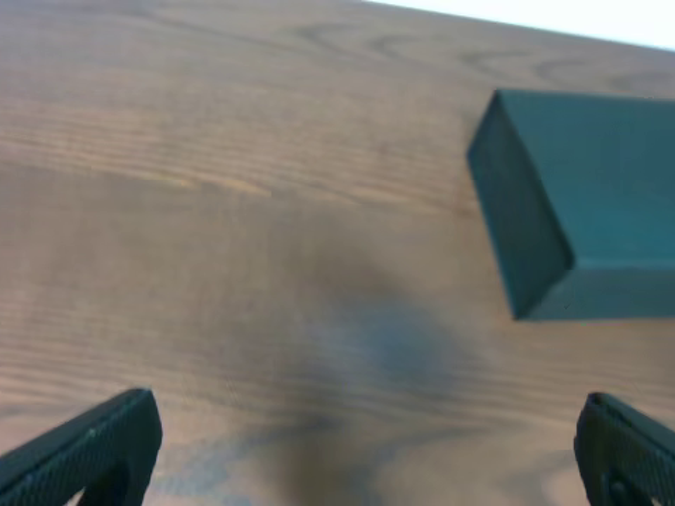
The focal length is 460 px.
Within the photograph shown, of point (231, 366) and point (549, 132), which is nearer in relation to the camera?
point (231, 366)

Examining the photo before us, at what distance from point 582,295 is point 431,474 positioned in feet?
0.521

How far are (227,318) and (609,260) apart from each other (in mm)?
254

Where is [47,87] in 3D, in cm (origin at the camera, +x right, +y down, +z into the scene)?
(-26.6, -15.2, 43.2)

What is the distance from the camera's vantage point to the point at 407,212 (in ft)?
1.295

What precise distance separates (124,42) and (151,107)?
105 mm

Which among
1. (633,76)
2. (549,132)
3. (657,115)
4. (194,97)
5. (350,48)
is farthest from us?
(633,76)

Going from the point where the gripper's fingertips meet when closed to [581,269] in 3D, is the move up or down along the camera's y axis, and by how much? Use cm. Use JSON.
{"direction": "up", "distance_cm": 2.4}

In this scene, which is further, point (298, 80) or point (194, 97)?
point (298, 80)

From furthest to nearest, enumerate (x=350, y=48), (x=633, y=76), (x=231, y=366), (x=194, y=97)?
(x=633, y=76) > (x=350, y=48) > (x=194, y=97) > (x=231, y=366)

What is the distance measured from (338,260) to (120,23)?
0.370 metres

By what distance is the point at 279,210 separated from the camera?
1.249 ft

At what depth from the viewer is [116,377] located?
29.5 cm

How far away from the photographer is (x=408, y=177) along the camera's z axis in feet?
1.368

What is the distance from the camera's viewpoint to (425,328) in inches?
13.18

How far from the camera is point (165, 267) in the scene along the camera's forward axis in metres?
0.341

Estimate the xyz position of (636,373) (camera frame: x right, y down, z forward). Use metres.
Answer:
(0.227, 0.092, 0.331)

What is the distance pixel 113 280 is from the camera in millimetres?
331

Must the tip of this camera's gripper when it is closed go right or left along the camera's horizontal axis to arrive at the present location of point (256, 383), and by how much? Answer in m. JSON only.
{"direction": "left", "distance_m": 0.057}

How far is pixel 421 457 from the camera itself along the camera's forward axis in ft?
0.934

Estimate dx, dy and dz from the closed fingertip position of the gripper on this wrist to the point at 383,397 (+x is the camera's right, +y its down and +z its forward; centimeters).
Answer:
(2.6, 6.3, 20.9)

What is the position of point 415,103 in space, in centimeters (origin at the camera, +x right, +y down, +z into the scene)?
(8.3, -15.8, 47.9)

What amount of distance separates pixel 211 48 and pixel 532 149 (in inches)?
13.81

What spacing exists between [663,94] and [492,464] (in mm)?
525

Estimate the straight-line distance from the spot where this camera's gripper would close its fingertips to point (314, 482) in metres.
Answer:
0.205

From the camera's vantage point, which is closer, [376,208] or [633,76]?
[376,208]

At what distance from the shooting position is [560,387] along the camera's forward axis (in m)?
0.319
